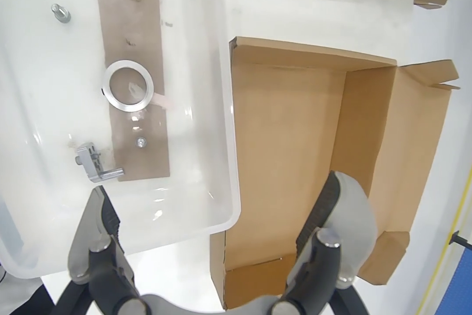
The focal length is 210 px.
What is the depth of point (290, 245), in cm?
36.9
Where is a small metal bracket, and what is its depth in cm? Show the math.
Pixel: (92, 164)
Opposite edges: (76, 149), (111, 179)
Span in pixels = √((111 − 76)² + (179 − 149)²) = 46 px
Real span ≈ 4.6 cm
Depth = focal length × real span ÷ span in pixels = 210 × 4.6 ÷ 46 = 21.0 cm
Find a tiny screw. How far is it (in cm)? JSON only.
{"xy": [141, 143], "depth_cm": 24.1}
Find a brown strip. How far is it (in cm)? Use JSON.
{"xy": [131, 36], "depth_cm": 20.5}
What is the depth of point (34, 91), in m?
0.193
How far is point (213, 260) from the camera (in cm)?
30.4
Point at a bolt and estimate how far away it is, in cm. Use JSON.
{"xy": [59, 12], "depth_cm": 17.0}
